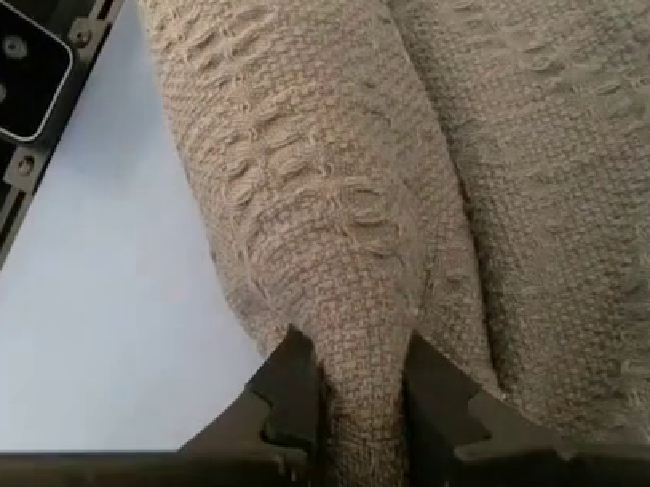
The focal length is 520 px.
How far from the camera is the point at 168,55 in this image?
10.6cm

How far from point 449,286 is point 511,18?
7.9cm

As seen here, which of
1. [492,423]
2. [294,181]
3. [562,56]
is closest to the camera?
[492,423]

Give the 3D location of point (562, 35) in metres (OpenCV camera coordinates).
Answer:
(0.060, -0.052, 0.135)

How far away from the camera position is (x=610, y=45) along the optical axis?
0.428 feet

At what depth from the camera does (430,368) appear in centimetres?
8.4

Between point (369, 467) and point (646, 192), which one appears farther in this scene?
point (646, 192)

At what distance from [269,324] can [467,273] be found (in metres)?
0.049

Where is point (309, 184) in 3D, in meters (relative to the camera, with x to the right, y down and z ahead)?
(-0.003, -0.010, 0.090)

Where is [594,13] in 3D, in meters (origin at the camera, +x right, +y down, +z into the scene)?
(0.066, -0.057, 0.133)

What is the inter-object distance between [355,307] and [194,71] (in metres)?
0.057

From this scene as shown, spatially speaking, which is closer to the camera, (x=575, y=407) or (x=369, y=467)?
(x=369, y=467)

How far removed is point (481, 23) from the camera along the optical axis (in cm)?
14.6

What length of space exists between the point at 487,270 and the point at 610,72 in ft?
0.186

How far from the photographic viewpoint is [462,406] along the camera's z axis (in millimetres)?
71

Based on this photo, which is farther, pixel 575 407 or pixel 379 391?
pixel 575 407

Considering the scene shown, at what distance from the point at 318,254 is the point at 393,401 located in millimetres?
27

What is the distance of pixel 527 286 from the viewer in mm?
122

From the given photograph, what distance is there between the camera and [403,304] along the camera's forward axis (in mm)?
90

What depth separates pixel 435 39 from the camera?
14.8 centimetres

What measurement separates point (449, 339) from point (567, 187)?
0.159 ft

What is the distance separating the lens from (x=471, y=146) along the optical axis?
13.5 cm

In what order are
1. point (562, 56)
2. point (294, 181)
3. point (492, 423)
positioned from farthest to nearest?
point (562, 56), point (294, 181), point (492, 423)
